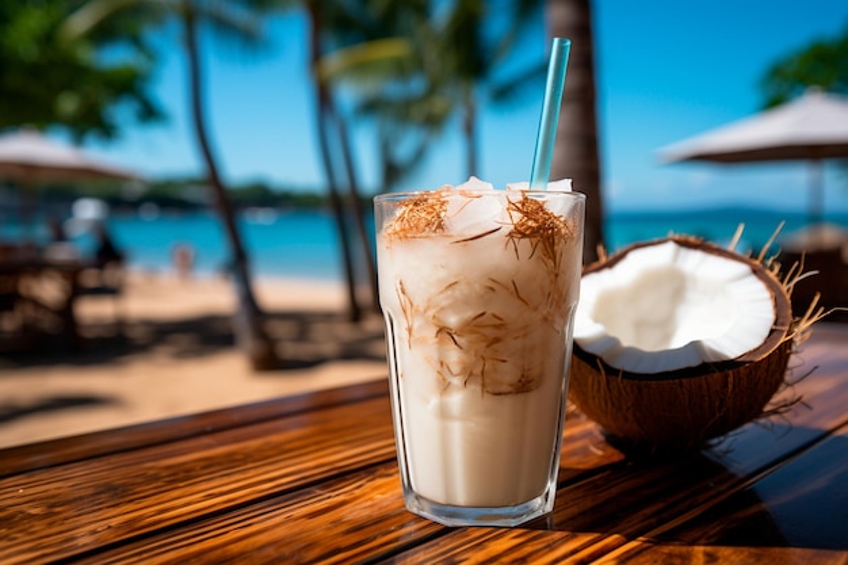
I want to know how far the blue straw at (550,114) is from the creamy white drink at (481,339). I need it in cm. Round it. Just the number.
Answer:
10
From the camera, how far is the brown coconut husk in cm? Round it. Just the number.
Answer:
44
wondering how long the creamy white drink is
I need it in cm. Round it. Just the number.
Answer:
13
Check whether the width of the brown coconut husk is under 26 centimeters. Return a boolean.
Answer:
true
Wider than 10 centimeters? I mean the creamy white drink. Return a boolean.
Answer:
false
